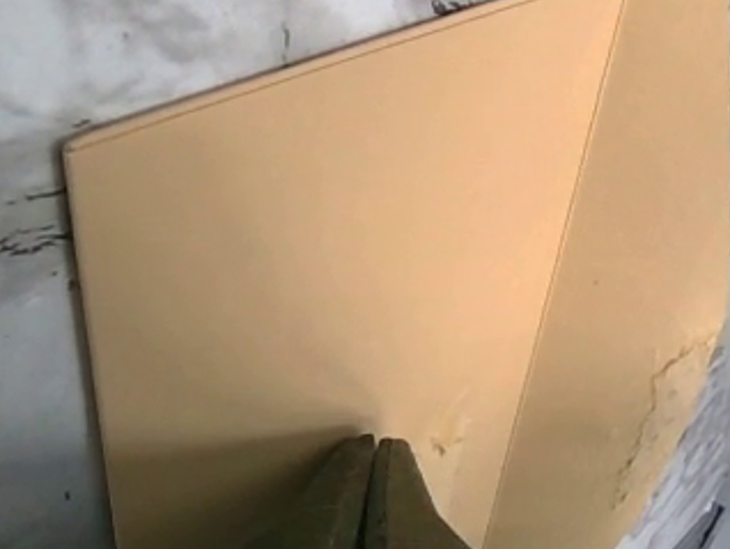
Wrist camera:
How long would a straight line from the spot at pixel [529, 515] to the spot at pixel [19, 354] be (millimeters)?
Approximately 173 mm.
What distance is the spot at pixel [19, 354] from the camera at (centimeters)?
Close to 8.7 cm.
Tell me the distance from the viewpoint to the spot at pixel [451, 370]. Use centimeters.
Roughly 16.7 cm.
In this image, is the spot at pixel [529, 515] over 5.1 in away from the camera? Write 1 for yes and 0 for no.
1
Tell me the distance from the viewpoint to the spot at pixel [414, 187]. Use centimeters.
Estimated at 12.8 cm.
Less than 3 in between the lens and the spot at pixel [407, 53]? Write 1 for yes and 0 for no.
0
